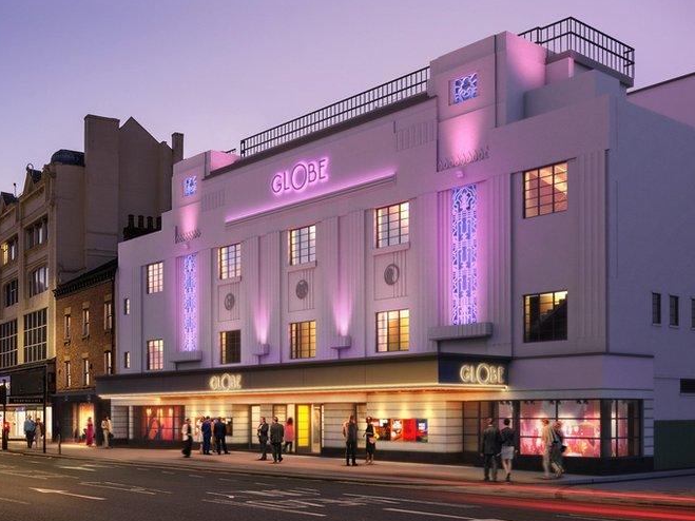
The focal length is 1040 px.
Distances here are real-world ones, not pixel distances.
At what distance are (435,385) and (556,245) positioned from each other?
6169 millimetres

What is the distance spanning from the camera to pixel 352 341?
139 feet

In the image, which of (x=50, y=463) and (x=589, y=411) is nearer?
(x=589, y=411)

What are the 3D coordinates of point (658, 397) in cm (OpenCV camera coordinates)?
(1057, 464, 3487)

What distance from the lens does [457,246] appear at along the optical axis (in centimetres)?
3781

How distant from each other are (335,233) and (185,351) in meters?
13.2

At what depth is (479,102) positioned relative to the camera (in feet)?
122

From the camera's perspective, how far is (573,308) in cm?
3377

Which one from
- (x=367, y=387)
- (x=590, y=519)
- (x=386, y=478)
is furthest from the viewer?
(x=367, y=387)

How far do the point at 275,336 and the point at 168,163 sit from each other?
33870 mm

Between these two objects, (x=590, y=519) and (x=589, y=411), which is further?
(x=589, y=411)

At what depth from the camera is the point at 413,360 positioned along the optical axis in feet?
116

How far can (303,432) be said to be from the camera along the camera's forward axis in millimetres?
45689

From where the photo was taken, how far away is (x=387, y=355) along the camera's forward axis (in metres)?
38.5

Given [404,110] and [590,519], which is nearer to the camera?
[590,519]

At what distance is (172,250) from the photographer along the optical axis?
55.0 m

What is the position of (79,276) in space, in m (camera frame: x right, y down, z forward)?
(-17.15, 1.05, 67.98)

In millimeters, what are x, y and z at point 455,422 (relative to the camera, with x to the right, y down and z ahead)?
(3863, 5818, 37259)

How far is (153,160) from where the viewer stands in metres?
76.5

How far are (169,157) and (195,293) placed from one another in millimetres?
27228

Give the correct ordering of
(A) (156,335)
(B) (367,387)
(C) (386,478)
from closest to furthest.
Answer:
(C) (386,478) → (B) (367,387) → (A) (156,335)

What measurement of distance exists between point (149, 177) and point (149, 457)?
33144 millimetres

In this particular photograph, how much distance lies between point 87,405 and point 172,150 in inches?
860
